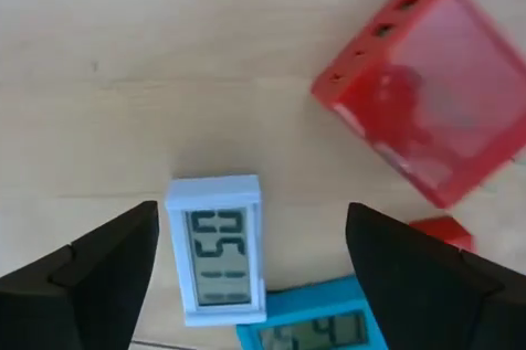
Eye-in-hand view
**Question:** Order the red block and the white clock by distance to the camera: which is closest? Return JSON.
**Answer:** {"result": "red block"}

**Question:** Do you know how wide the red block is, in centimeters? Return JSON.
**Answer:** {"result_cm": 5.9}

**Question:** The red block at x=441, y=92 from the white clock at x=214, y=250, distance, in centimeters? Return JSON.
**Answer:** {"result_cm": 9.1}

